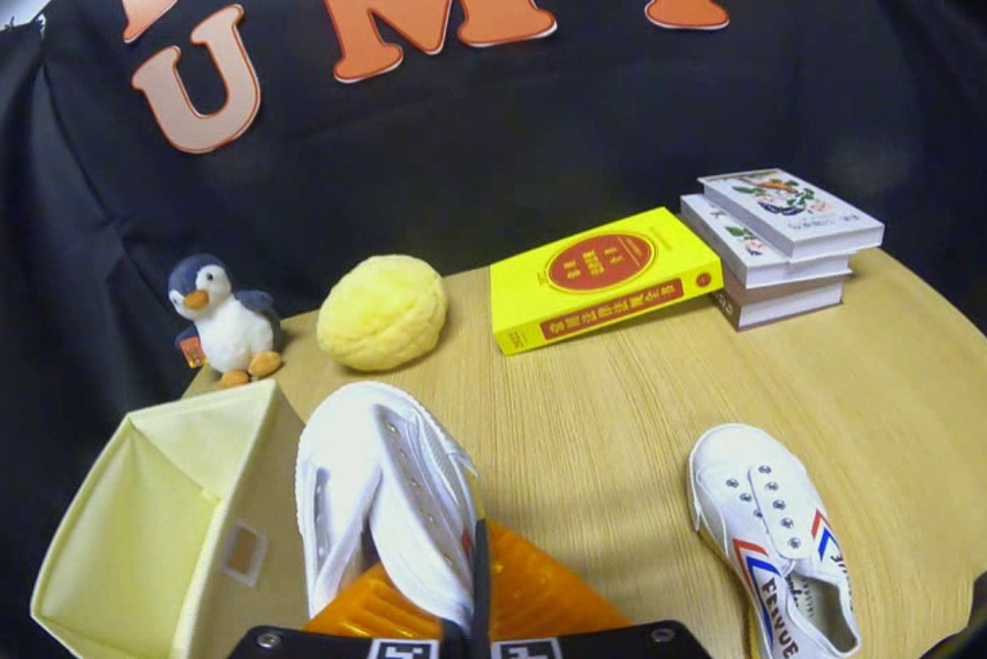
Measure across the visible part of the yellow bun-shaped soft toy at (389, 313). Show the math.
True size ≈ 14.8 cm
Edge pixels: (319, 313), (445, 313)
Size in pixels = 445 − 319 = 126 px
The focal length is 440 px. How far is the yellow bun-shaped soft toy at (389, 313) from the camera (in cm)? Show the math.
Depth = focal length × true size / size in pixels = 440 × 14.8 / 126 = 51.7 cm
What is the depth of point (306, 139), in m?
0.655
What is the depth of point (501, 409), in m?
0.427
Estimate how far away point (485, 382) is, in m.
0.468
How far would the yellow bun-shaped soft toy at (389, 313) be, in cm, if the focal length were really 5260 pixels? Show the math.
Depth = focal length × true size / size in pixels = 5260 × 14.8 / 126 = 617.8 cm
